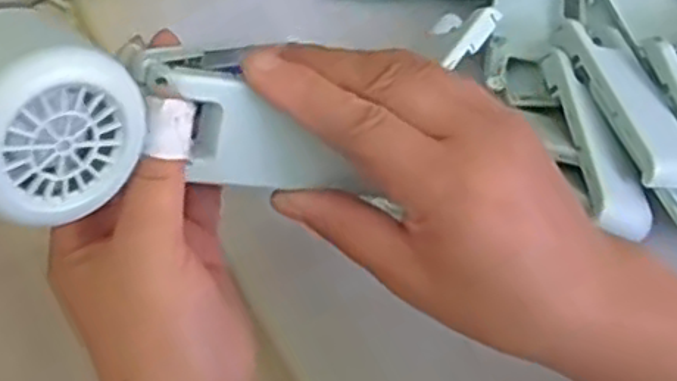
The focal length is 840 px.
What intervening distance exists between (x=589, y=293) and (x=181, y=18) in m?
0.280

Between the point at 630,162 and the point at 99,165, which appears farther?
the point at 630,162

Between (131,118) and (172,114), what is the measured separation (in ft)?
0.054

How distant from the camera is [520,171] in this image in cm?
27.3

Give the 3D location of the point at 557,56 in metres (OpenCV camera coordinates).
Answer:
(0.111, -0.069, 0.433)

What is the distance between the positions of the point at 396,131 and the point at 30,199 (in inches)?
4.48

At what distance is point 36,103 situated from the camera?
0.230m

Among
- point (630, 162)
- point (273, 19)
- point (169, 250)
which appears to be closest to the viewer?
point (169, 250)

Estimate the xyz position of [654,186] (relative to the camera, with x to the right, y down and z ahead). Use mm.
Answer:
(147, -3, 403)

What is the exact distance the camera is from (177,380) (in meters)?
0.272

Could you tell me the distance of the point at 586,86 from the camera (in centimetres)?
42.8

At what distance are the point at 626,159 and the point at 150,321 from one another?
0.827 feet

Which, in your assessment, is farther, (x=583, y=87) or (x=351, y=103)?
(x=583, y=87)

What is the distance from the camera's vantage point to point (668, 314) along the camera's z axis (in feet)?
0.970

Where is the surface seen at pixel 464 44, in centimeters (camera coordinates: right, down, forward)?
(6.4, -7.5, 43.2)

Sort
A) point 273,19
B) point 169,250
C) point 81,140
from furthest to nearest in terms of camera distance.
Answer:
1. point 273,19
2. point 169,250
3. point 81,140

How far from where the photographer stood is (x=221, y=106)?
279 millimetres

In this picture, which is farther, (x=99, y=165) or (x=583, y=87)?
(x=583, y=87)

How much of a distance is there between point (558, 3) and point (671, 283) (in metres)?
0.204

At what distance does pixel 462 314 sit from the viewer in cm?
28.8

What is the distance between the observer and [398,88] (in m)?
0.274

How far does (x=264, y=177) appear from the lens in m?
0.295

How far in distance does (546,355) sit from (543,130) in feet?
0.523
